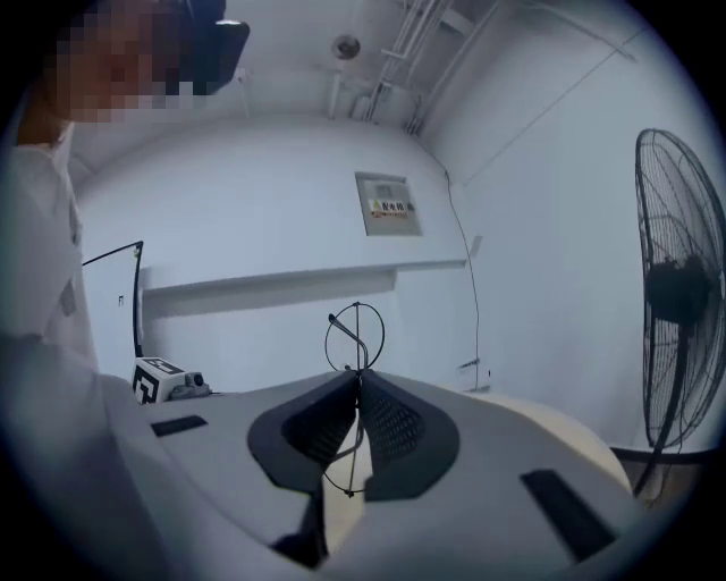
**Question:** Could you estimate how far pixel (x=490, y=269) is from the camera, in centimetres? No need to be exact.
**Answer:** Approx. 120 cm

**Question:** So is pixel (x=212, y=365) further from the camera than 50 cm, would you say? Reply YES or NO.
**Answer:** YES

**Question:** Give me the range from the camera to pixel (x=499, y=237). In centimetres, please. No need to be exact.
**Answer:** Approx. 109 cm

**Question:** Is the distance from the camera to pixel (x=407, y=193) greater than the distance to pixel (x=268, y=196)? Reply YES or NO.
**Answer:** YES

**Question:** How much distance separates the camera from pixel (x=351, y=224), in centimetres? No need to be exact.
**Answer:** Approx. 106 cm

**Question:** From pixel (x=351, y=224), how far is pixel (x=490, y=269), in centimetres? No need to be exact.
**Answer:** Approx. 115 cm

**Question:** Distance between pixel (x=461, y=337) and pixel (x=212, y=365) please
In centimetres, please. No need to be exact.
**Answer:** Approx. 170 cm

